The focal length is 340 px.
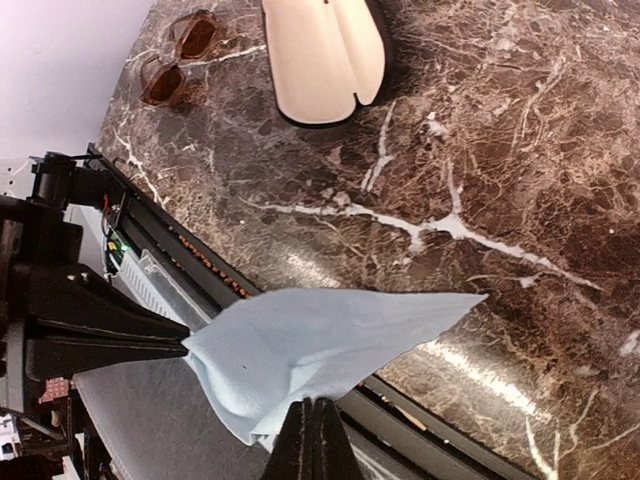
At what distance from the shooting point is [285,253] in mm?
276

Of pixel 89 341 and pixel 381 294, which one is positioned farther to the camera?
pixel 381 294

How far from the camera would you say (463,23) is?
19.8cm

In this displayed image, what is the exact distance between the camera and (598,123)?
14.6 cm

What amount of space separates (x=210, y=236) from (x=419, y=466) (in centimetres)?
27.6

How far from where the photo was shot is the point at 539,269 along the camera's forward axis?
0.167 m

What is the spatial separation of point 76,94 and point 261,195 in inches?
23.29

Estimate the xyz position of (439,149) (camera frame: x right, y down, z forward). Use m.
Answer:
(0.084, -0.059, 0.208)

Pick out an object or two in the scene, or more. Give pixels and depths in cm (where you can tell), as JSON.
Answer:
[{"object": "cloth", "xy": [310, 350]}, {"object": "open case", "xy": [325, 55], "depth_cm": 24.6}]

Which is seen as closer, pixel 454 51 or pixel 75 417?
pixel 454 51

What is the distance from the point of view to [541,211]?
0.552 feet

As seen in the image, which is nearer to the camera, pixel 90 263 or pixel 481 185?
pixel 481 185

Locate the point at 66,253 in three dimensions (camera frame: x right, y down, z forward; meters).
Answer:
(-0.130, 0.007, 0.150)

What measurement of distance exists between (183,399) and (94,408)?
36.4 centimetres

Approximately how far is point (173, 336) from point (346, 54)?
0.761ft

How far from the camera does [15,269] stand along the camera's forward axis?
104 millimetres

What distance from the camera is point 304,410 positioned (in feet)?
0.278

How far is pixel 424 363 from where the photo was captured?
202 mm
